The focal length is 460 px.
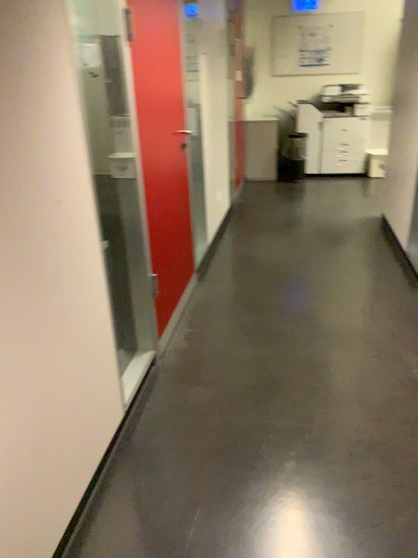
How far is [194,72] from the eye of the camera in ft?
11.8

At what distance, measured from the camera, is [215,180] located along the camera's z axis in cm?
434

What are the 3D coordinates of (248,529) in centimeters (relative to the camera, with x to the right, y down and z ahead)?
(13, 84, 151)

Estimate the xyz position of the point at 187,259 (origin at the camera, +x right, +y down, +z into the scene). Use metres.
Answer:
(-0.15, -0.09, 3.22)

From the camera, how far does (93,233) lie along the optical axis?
5.56ft

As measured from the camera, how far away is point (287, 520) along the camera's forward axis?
1.53 m

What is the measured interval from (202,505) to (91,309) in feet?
2.59

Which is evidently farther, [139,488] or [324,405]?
[324,405]

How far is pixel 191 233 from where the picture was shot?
3346mm

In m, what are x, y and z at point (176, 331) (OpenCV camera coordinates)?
(-0.19, 0.34, 2.69)

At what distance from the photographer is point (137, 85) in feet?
6.77

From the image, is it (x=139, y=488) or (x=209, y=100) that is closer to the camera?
(x=139, y=488)

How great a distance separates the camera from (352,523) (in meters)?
1.52

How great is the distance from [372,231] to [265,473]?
2.94 meters

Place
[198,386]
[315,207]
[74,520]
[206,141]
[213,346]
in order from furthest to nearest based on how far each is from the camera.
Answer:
[315,207]
[206,141]
[213,346]
[198,386]
[74,520]

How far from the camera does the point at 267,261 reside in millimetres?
3582

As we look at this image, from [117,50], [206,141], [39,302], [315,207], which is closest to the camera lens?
[39,302]

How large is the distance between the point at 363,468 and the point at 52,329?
123 cm

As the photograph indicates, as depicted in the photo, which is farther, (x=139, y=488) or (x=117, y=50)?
(x=117, y=50)

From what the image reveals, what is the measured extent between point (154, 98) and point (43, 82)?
1.20m

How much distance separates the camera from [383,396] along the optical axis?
6.80ft

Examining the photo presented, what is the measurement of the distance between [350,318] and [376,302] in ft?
0.91

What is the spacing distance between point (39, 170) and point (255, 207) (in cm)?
388
